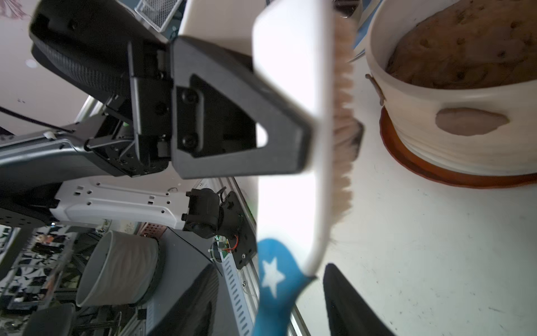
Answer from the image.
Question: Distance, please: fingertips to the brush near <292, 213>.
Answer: Roughly 0.044 m.

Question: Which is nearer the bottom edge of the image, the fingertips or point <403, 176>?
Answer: The fingertips.

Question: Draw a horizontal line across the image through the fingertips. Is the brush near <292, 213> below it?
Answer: No.

